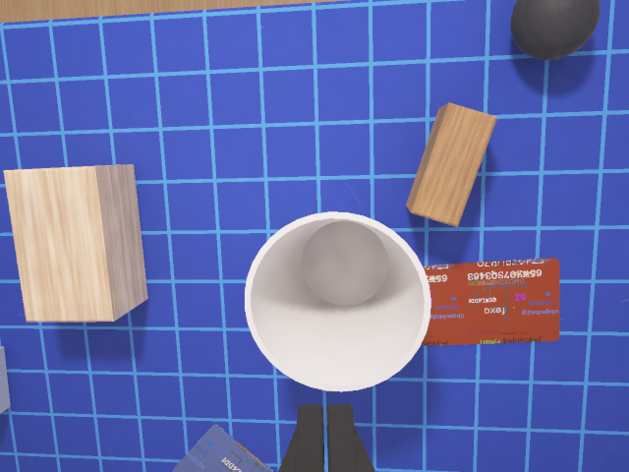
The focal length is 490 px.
- The card located at (493, 302) from the block located at (450, 163), distance? Use a full sentence.
- distance from the card located at (493, 302) to the block located at (450, 163) is roughly 10.3cm
- What's the length of the vector from point (36, 59) to the ball located at (553, 27)? Use a full sentence.
- The distance of point (36, 59) from the ball located at (553, 27) is about 30.7cm.
- Tell me the distance between point (217, 61) and the cup located at (337, 301). Use a full sentence.
- The direct distance between point (217, 61) and the cup located at (337, 301) works out to 16.9cm.
- Please compute the straight-line distance between point (428, 9) and point (513, 253). Tell me briefly.
- From point (428, 9) to point (513, 253) it is 15.5cm.
- Camera-to-block located at (450, 163) range? Tell me briefly.
- The depth of the block located at (450, 163) is 25.9cm.
- Give me the depth of the ball located at (553, 27). Use a full sentence.
- Seen from the camera, the ball located at (553, 27) lies at a depth of 24.2cm.
- So how far away from us is the cup located at (337, 301) in this picture? Use a full sentence.
- From the lens, the cup located at (337, 301) is about 31.6cm away.
